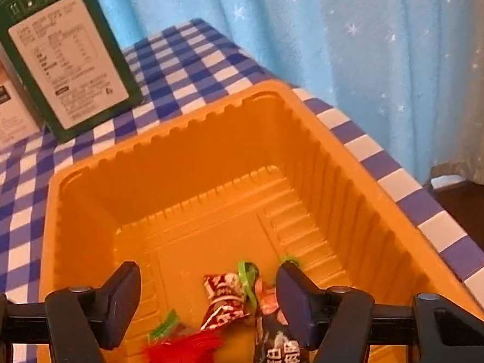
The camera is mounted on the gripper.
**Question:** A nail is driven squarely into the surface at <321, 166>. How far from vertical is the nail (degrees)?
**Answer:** 76

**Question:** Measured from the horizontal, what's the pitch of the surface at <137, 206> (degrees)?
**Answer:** 75

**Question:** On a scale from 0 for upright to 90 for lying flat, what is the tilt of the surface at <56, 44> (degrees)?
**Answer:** 1

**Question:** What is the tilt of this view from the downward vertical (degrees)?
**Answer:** 49

